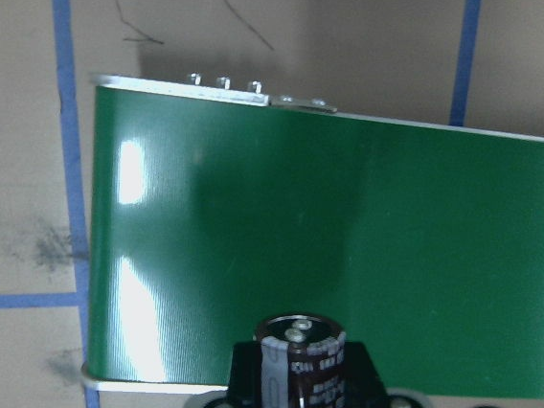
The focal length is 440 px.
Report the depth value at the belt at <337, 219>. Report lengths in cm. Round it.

22 centimetres

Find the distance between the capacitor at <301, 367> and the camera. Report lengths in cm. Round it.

14 centimetres

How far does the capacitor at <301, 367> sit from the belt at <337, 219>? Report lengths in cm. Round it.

10 centimetres

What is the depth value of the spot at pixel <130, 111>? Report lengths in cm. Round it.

20 centimetres

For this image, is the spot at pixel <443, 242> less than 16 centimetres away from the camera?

Nope

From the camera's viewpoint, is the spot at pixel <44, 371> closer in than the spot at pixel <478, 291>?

Nope

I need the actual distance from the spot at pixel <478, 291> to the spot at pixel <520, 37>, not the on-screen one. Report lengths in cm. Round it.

16 centimetres

